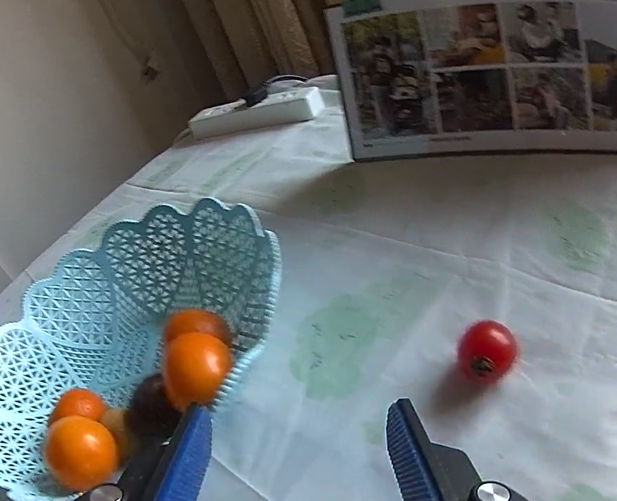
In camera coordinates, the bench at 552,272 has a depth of 0.22 metres.
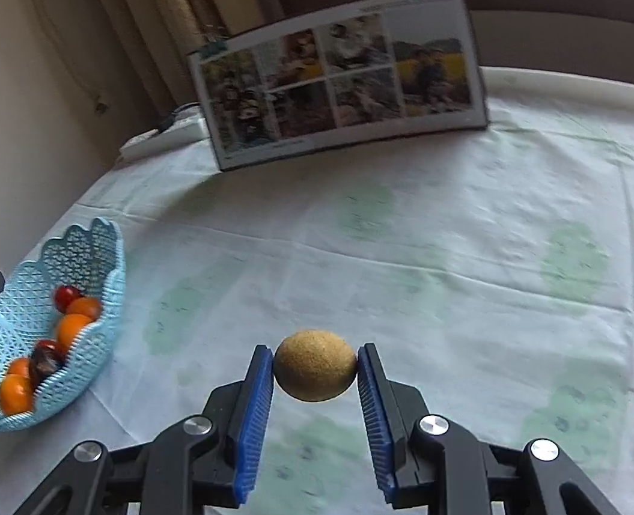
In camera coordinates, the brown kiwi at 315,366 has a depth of 0.11 metres.
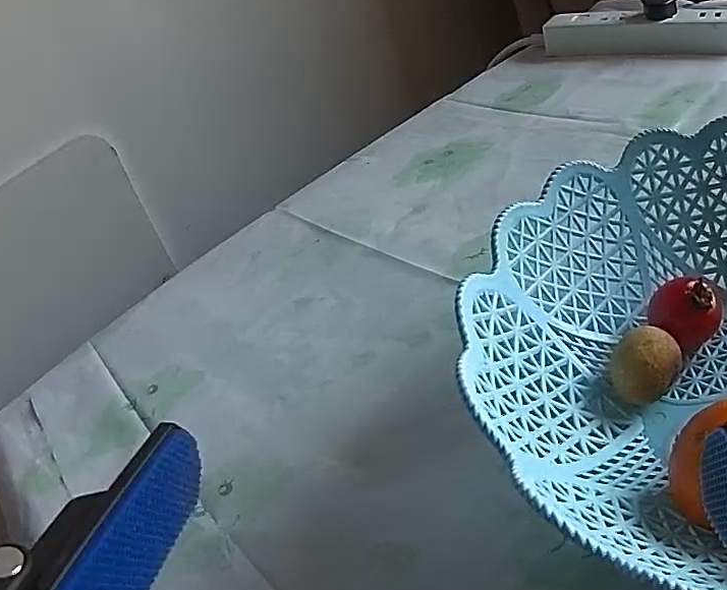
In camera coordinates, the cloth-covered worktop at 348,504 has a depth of 0.22 metres.
